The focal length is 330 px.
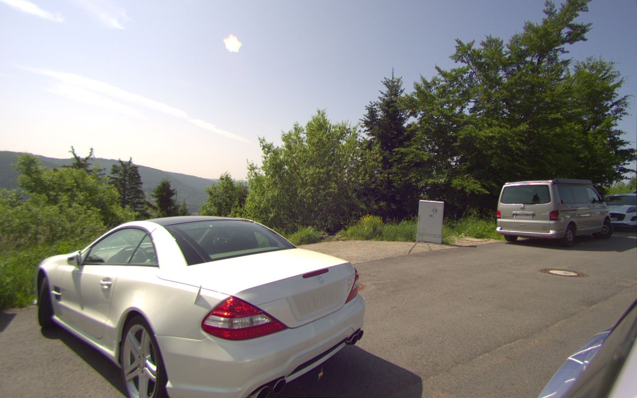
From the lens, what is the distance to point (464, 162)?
18.3m

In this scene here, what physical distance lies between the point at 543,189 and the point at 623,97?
15.7 metres

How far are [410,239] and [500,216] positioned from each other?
2.98m

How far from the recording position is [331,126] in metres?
15.7

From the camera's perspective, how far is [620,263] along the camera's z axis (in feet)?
23.7

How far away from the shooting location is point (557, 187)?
9594 mm

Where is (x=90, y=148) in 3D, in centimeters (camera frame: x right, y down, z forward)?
(-3531, -711, 5188)

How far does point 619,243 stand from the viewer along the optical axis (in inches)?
394

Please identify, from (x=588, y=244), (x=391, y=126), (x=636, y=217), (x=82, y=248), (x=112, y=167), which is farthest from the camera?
(x=112, y=167)

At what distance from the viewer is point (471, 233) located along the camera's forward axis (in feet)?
40.9

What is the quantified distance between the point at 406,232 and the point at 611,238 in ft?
23.0

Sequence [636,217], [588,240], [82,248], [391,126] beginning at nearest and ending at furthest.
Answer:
[82,248]
[588,240]
[636,217]
[391,126]

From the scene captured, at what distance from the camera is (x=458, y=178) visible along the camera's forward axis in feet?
48.0

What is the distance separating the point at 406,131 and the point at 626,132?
14.4m

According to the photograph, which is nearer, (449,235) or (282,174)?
(449,235)

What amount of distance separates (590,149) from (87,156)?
61.4m

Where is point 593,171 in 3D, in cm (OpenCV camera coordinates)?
(1645, -136, 1942)

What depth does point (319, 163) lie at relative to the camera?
50.1 ft

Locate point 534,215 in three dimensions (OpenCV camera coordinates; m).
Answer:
(6.67, 0.60, 9.97)

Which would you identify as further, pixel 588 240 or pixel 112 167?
pixel 112 167

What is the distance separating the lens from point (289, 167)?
719 inches

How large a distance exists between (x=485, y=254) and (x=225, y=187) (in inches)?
925

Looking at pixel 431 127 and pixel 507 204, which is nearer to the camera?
pixel 507 204
